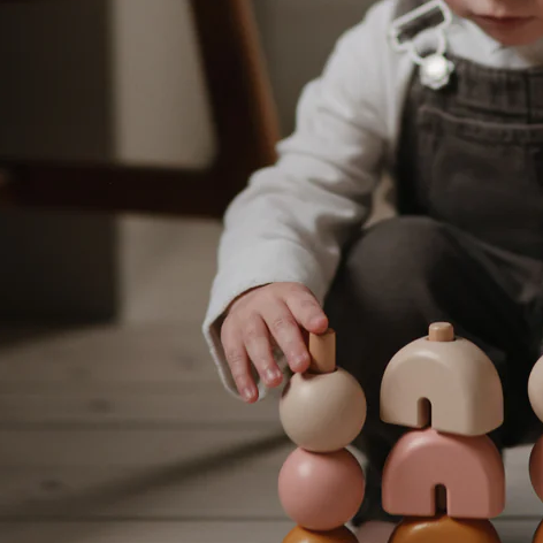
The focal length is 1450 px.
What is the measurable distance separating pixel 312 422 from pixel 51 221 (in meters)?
0.84

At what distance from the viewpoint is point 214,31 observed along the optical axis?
1.12 metres

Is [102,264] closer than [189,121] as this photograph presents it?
Yes

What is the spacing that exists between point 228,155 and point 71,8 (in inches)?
13.1

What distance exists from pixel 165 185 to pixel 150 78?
44 cm

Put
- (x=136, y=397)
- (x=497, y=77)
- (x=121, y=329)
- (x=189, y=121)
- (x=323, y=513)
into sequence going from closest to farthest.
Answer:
(x=323, y=513) < (x=497, y=77) < (x=136, y=397) < (x=121, y=329) < (x=189, y=121)

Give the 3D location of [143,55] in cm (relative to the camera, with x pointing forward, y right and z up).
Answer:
(152, -13, 23)

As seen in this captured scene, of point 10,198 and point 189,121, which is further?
point 189,121

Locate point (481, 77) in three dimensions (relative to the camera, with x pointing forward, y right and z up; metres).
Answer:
(0.79, 0.12, 0.11)

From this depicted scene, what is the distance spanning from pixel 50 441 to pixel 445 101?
41cm

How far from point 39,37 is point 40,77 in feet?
0.13

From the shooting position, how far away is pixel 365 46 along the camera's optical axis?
84 cm

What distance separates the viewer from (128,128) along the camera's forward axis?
4.78 feet

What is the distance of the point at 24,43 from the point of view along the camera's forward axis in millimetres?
1384

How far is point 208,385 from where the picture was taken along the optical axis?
118cm

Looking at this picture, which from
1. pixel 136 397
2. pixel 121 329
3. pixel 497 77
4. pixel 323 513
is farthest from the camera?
pixel 121 329

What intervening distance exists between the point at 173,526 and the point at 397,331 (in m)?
0.21

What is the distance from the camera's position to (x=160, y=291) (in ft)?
4.96

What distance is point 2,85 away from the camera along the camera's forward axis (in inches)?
54.9

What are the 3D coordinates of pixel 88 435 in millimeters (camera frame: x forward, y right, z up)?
(1062, -131, -117)

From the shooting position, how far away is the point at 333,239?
2.67 feet

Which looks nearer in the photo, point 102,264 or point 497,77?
point 497,77

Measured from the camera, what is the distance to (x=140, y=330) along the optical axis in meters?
1.36
